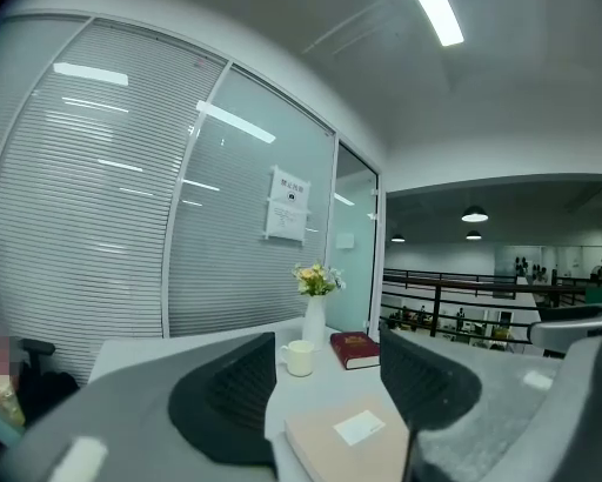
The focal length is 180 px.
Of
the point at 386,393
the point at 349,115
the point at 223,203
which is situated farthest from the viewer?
the point at 349,115

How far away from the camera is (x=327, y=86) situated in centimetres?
143.2

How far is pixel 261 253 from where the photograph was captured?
108.1 cm

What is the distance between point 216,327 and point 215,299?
16.2 centimetres

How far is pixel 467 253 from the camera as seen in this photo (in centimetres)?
391.5

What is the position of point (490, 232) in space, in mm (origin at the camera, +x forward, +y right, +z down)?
(3446, 5461, -305)

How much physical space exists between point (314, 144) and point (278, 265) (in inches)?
39.45

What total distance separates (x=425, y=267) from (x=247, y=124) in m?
5.872

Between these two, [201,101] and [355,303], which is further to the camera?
[355,303]

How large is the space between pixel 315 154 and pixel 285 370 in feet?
4.662

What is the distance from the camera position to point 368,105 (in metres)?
1.878

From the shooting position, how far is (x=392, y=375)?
0.069 meters

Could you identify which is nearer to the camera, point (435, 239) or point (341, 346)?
point (341, 346)

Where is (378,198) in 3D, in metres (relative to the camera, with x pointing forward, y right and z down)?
(2.020, 0.936, -0.538)

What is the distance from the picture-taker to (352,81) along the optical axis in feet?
5.373

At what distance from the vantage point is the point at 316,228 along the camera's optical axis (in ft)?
4.479

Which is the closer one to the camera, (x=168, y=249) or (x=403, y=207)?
(x=168, y=249)

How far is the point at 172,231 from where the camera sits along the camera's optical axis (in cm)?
77.0

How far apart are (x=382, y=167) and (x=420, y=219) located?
387.4cm

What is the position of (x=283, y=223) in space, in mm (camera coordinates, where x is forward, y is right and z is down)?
(1170, -113, -112)

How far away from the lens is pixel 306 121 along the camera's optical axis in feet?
4.262

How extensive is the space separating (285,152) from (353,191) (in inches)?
34.06

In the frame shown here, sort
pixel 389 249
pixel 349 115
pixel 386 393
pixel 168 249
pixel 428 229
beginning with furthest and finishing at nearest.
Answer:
pixel 389 249
pixel 428 229
pixel 349 115
pixel 168 249
pixel 386 393
